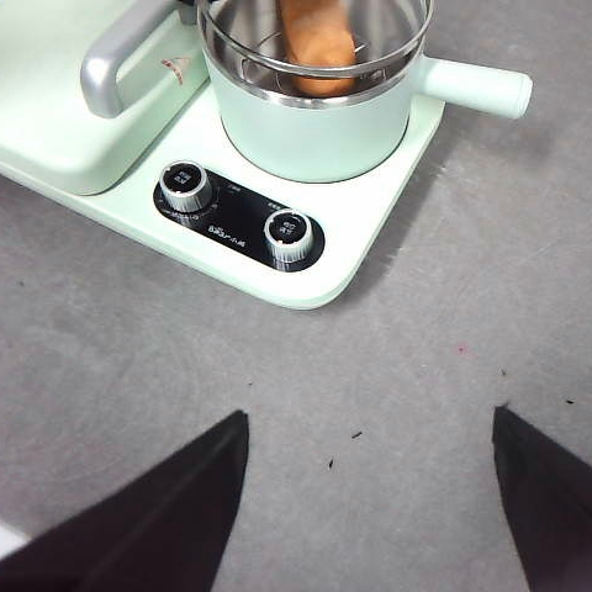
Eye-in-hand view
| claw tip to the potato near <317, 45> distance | 32.6 cm |
